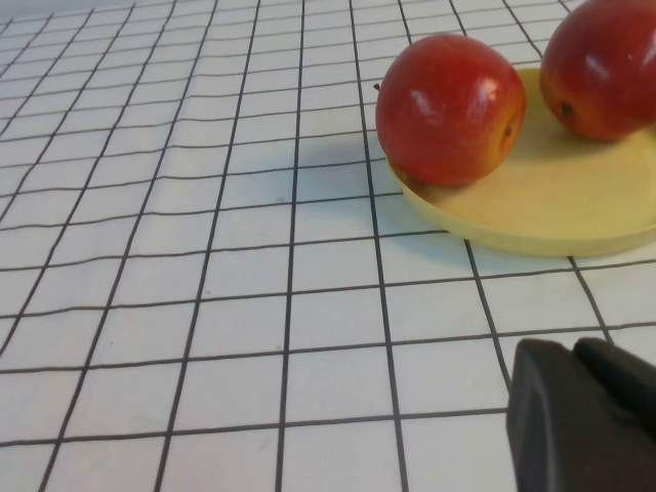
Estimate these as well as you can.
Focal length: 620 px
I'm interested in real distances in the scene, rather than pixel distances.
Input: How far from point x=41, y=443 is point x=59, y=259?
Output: 0.130 meters
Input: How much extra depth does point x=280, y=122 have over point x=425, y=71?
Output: 0.135 meters
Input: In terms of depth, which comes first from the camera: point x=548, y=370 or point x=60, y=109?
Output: point x=548, y=370
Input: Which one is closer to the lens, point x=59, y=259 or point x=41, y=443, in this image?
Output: point x=41, y=443
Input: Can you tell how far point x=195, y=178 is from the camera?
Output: 0.418 meters
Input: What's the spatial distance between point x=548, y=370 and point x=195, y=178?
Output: 0.348 meters
